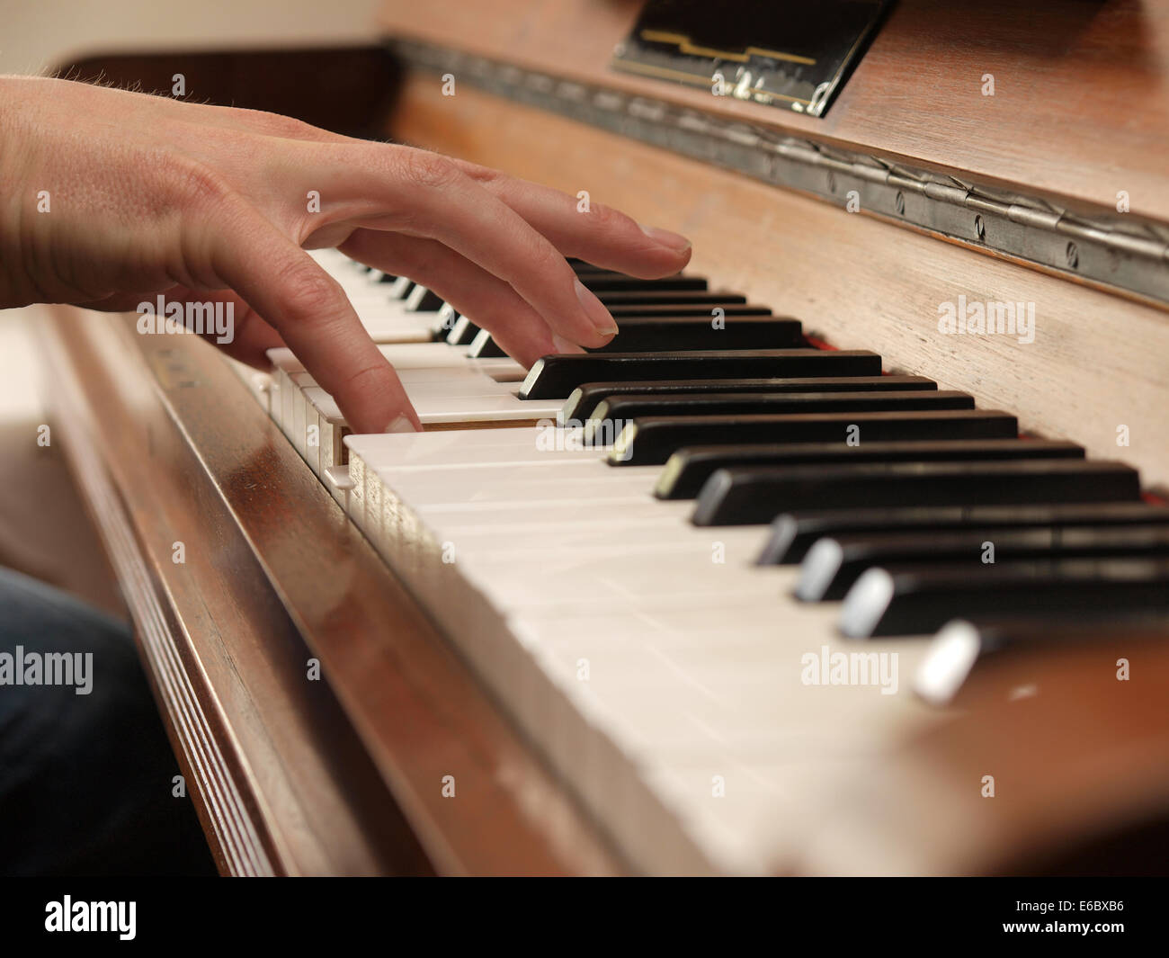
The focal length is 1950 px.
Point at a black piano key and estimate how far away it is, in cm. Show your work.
Position in the image: (906, 487)
Opposite edges: (700, 495), (1137, 478)
Apparent size = √((1137 − 700)² + (495 − 478)²) = 437 px
Actual size ≈ 8.8 cm
Depth = focal length × actual size / apparent size = 1950 × 8.8 / 437 = 39.3 cm
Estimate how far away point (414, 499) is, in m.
0.390
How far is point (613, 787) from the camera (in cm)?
31.5
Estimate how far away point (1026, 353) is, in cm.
43.9
